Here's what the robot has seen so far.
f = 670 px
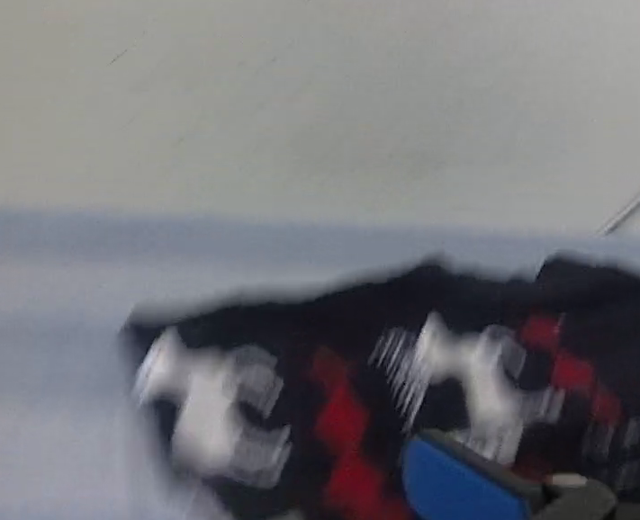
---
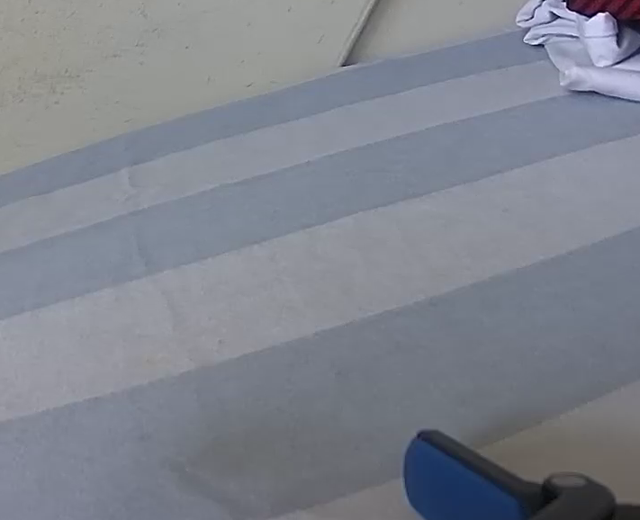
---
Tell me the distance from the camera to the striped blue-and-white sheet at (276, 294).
9.1 inches
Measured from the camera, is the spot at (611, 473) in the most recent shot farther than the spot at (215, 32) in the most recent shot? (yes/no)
no
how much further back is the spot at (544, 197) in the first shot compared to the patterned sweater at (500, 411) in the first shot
8.6 inches
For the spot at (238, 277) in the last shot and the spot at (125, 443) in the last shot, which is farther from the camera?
the spot at (238, 277) in the last shot
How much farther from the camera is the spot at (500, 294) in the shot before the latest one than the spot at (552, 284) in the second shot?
5.9 inches
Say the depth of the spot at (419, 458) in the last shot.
5.1 inches
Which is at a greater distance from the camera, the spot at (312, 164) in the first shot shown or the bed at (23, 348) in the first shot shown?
the spot at (312, 164) in the first shot shown
